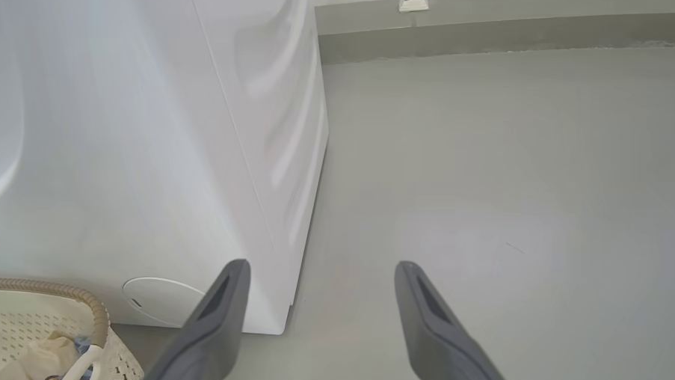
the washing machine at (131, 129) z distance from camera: 0.227 meters
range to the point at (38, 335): 0.390 meters
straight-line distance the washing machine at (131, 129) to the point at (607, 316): 0.504 meters
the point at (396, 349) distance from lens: 0.403 meters
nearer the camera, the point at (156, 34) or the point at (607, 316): the point at (156, 34)
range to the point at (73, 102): 0.218 meters
